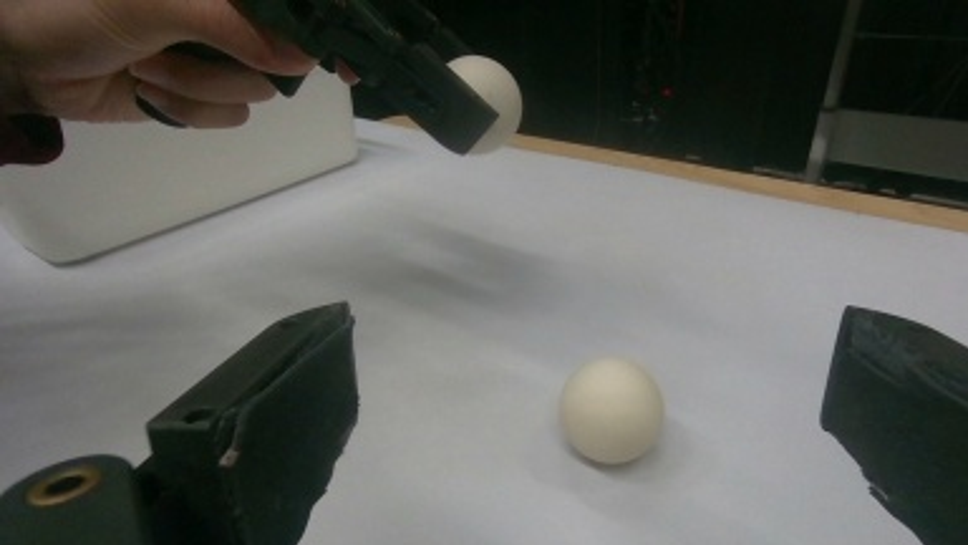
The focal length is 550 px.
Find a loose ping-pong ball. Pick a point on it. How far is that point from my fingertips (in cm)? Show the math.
Where the fingertips would meet: at (576, 334), depth ≈ 11.2 cm
Loose ping-pong ball: at (611, 410), depth ≈ 19.4 cm
Ahead = object depth − fingertip depth = 19.4 − 11.2 = 8.2 cm
Right of the fingertips ≈ 1.9 cm
Down from the fingertips ≈ 3.2 cm
Distance = √(ahead² + right² + down²) = √(8.2² + 1.9² + 3.2²) = 9.0 cm
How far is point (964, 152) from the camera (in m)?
1.48
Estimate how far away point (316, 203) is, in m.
0.45
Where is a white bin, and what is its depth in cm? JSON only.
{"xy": [162, 177], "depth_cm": 39.0}
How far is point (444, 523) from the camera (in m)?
0.20
